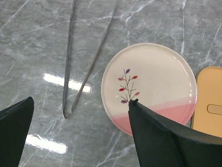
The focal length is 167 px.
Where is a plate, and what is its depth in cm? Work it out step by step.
Position in the image: (151, 77)
Endpoints: (101, 96), (194, 77)
Apparent size = sqrt((194 - 101)^2 + (96 - 77)^2) = 95 px
Physical size: about 20.8 cm
Distance = focal length * physical size / apparent size = 167 * 20.8 / 95 = 36.6 cm
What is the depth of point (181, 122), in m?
0.35
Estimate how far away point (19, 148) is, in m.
0.12
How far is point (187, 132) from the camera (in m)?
0.08
